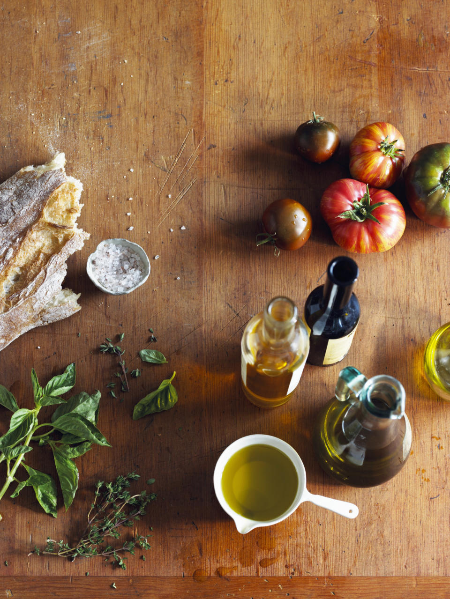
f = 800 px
Operator: In the real world, how wide is the dark brown tomato located at (286, 225) (centimeters)?
Robot: Approx. 6 cm
Operator: Range to the small ceramic bowl located at (132, 249) (centimeters)?
Robot: Approx. 86 cm
Operator: How wide should I open the fingers to get around the thyme sprig located at (107, 523) (centimeters)?
Robot: Approx. 7 cm
Operator: From this photo, how wide is the small ceramic bowl located at (132, 249) (centimeters)?
Robot: Approx. 7 cm
Operator: Estimate the real-world distance between the dark brown tomato located at (286, 225) and the glass carafe with handle located at (363, 429). Use centimeters.
Robot: Approx. 23 cm
